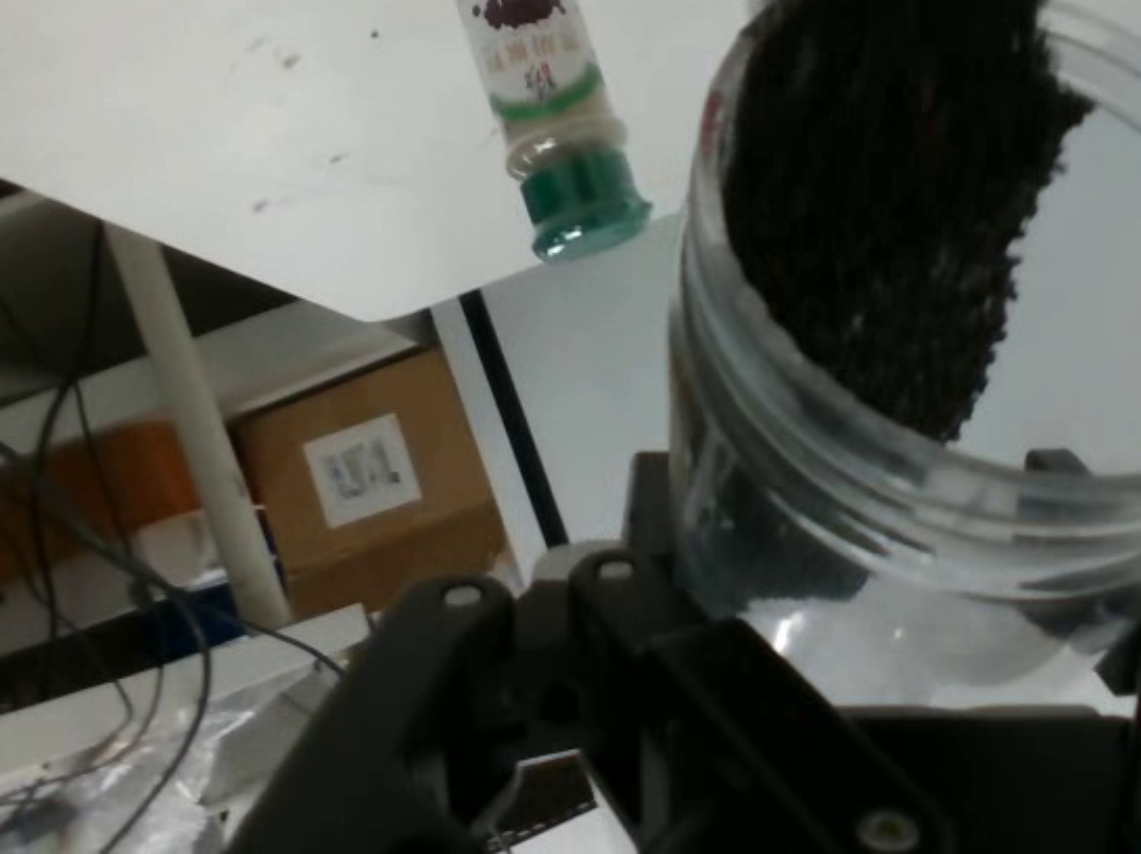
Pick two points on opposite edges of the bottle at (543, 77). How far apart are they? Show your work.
Actual span ≈ 3.4 cm
Edge pixels: (489, 95), (596, 60)
Span in the image = √((596 − 489)² + (95 − 60)²) = 113 px
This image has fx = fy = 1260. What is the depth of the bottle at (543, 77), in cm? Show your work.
Distance from the camera = focal length × actual span / span in the image = 1260 × 3.4 / 113 = 37.9 cm
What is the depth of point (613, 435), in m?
0.999
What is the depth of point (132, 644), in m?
1.225
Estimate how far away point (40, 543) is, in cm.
123.5
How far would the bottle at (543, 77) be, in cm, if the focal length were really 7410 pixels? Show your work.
Distance from the camera = focal length × actual span / span in the image = 7410 × 3.4 / 113 = 223.0 cm
